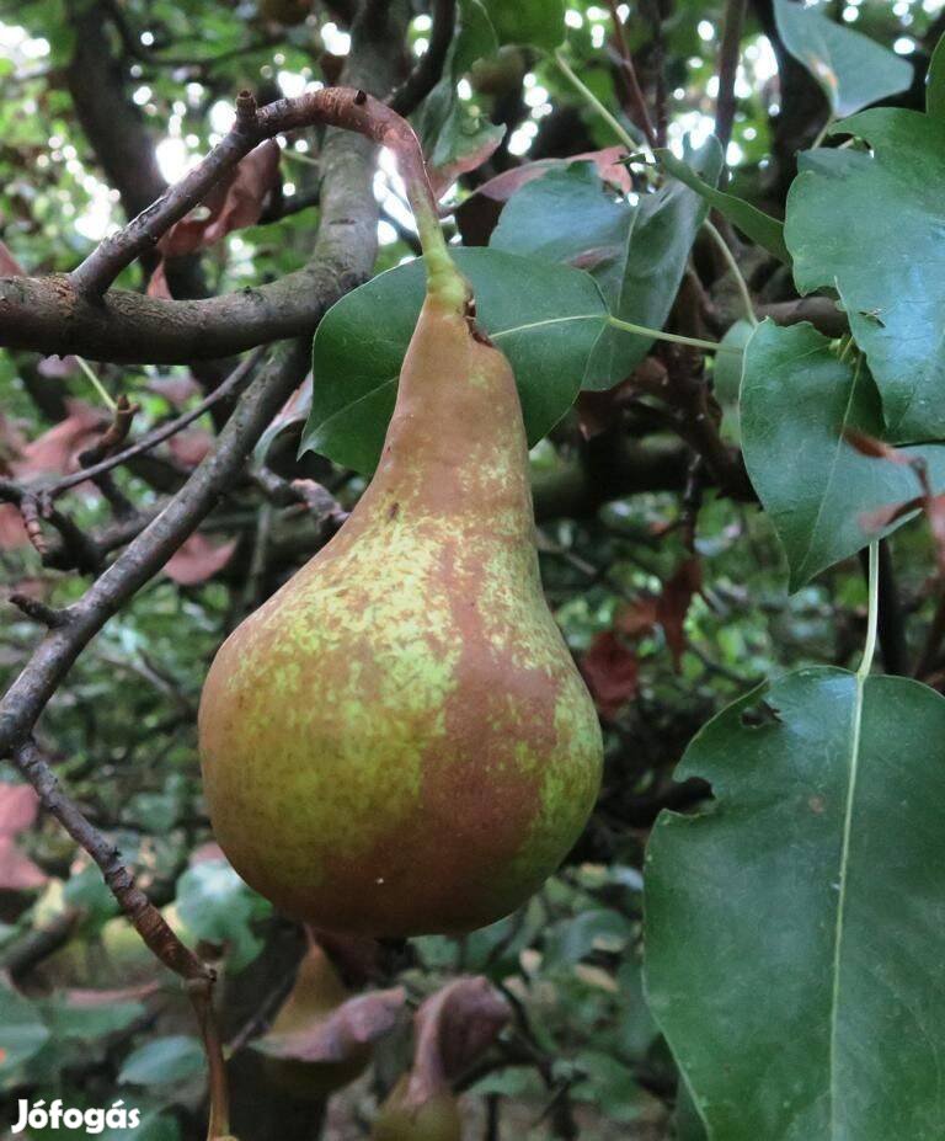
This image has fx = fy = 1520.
Which would the camera see as farther away: the leaf midrib at 843,891 or the reddish brown leaf at 340,1029? -> the reddish brown leaf
Distance between the thin twig at 240,147 and the green leaf at 505,310 please
Use cm. A rough figure will do. Write numbers in words. -> six centimetres
What's the distance to point 102,314 from the camera position? Use cm. A rough figure will do. Write numbers in words. -> twenty-six centimetres
Which one is closer to the lens, the green leaf at 505,310 or the hanging pear at 411,675, in this image? -> the hanging pear
